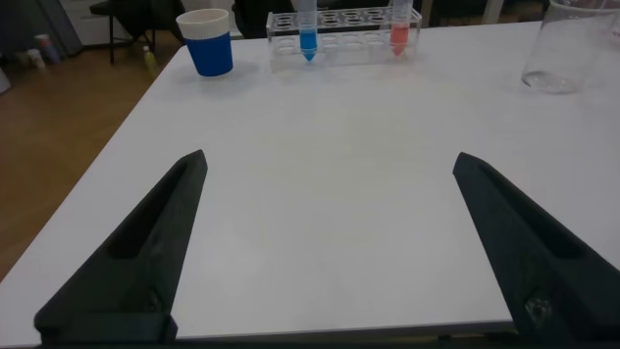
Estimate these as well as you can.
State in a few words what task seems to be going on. Handling lab tubes and containers
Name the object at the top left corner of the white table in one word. Cup
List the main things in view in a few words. Paper cup, tube rack, two tubes, clear beaker, white table, gripper fingers
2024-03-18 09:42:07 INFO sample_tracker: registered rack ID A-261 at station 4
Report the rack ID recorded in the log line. The rack ID is A-261.
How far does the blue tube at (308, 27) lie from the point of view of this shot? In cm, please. 48.0 cm
